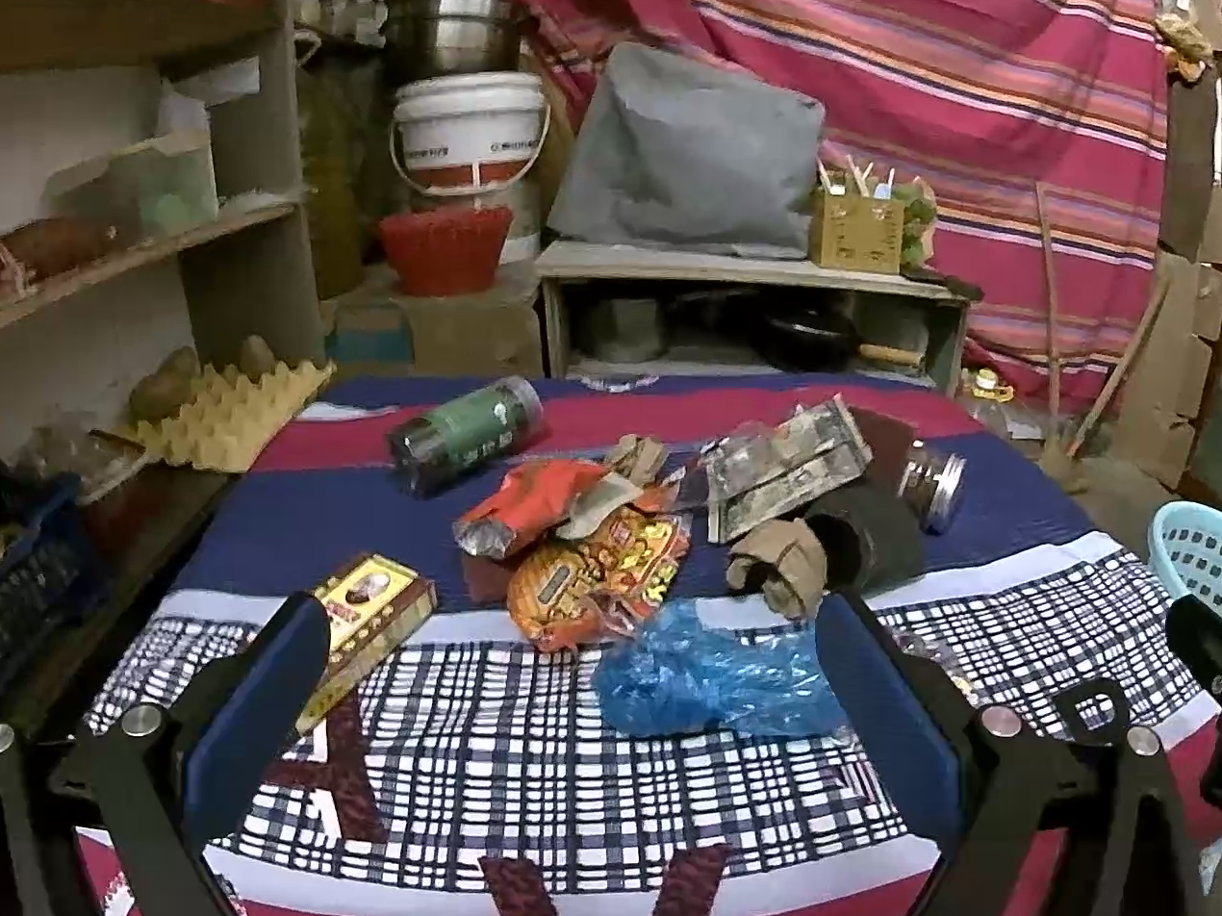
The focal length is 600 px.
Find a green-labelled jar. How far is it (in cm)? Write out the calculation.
Position in the image: (473, 434)
Opposite edges: (450, 400), (484, 467)
Size in pixels = sqrt((484 - 450)**2 + (467 - 400)**2) = 75 px
True size ~ 6.0 cm
Distance from the camera = focal length * true size / size in pixels = 600 * 6.0 / 75 = 48.0 cm
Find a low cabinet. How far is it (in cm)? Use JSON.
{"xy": [752, 318], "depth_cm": 103.8}
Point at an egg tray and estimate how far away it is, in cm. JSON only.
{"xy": [233, 415], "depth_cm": 72.7}
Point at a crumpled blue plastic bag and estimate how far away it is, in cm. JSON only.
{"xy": [704, 675], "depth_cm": 25.1}
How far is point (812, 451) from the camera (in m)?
0.385
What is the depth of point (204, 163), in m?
0.604
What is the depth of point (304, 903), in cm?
16.9
